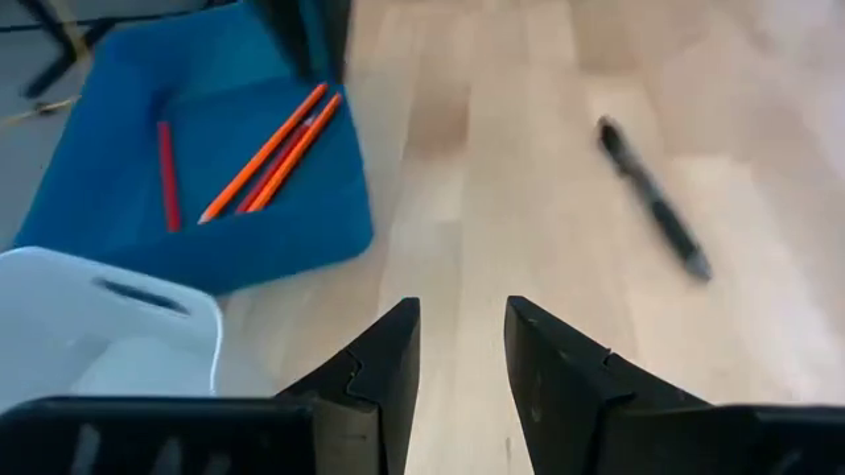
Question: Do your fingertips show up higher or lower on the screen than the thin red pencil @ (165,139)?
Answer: lower

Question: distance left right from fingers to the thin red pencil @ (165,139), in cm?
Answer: left by 23.3 centimetres

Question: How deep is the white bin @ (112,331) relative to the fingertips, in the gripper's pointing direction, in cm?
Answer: about 11.3 centimetres

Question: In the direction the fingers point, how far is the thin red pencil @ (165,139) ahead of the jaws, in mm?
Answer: about 272 millimetres

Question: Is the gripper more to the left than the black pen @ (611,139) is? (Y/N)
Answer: Y

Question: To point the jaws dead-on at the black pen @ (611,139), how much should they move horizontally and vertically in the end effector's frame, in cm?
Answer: right by 11.9 centimetres, then up by 2.1 centimetres

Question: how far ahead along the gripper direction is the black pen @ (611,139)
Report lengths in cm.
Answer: about 21.0 centimetres

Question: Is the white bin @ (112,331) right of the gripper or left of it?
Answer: left

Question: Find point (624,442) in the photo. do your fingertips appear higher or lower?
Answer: higher

